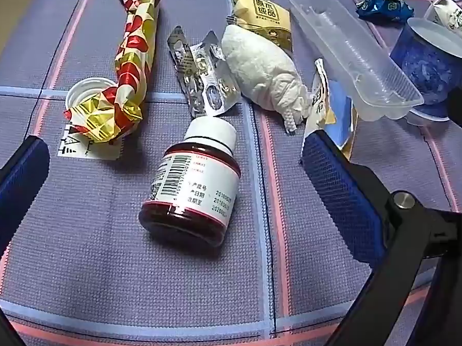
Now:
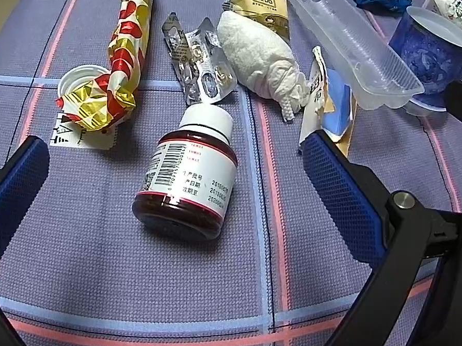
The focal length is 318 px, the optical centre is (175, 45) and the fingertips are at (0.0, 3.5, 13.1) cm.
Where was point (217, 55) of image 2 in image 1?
[221, 68]
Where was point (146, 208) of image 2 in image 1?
[152, 217]
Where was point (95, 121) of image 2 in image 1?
[102, 133]
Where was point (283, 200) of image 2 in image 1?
[285, 209]
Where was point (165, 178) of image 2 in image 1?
[171, 188]
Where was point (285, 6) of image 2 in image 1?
[288, 19]
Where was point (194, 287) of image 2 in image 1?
[198, 294]
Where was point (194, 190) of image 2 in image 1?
[199, 200]
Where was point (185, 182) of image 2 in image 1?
[190, 192]
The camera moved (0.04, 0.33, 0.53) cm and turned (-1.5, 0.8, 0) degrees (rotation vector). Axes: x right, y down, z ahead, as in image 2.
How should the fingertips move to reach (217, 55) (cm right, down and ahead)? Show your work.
Match in image 1: (221, 68)
Lens distortion: small
Without the rotation = (221, 68) rotated by (1.5, -0.8, 0) degrees = (216, 60)
Disparity in y = 60 - 55 = 5 px, too small to triangulate
Depth by eye: about 22.0 cm
Right of the camera = (x - centre x) * depth / focal length = (217 - 175) * 22.0 / 318 = 2.9 cm
Down from the camera = (y - centre y) * depth / focal length = (55 - 45) * 22.0 / 318 = 0.7 cm
Offset = (right, down, depth) - fingertips = (2.9, 0.7, 22.0) - (0.0, 3.5, 13.1) = (2.9, -2.8, 8.9) cm
Is that point where the fingertips would close? no
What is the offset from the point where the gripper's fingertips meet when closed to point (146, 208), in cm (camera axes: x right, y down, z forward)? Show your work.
Match in image 1: (152, 217)
Lens distortion: too large to triangulate
Depth by eye: about 12.6 cm
Right of the camera: about -1.3 cm
Down from the camera: about 7.1 cm
Offset = (right, down, depth) - fingertips = (-1.3, 7.1, 12.6) - (0.0, 3.5, 13.1) = (-1.3, 3.6, -0.5) cm
Is that point where the fingertips would close? no
